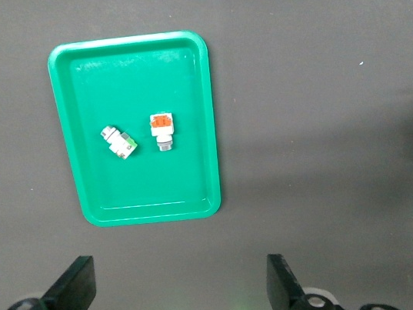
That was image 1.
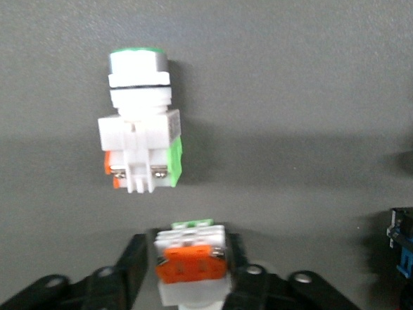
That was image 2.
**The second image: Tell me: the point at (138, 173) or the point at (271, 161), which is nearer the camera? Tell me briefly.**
The point at (138, 173), by the look of it.

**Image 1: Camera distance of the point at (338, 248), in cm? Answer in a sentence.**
Its depth is about 62.1 cm.

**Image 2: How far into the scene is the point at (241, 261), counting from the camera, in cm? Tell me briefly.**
12.7 cm or so.

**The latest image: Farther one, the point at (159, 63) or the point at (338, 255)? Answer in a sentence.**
The point at (338, 255) is deeper.

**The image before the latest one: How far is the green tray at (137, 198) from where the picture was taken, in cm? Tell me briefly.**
57.9 cm.

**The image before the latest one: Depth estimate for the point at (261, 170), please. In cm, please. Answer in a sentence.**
It's about 57.1 cm away.

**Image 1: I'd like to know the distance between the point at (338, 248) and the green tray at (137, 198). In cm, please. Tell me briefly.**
About 42.9 cm, straight-line.

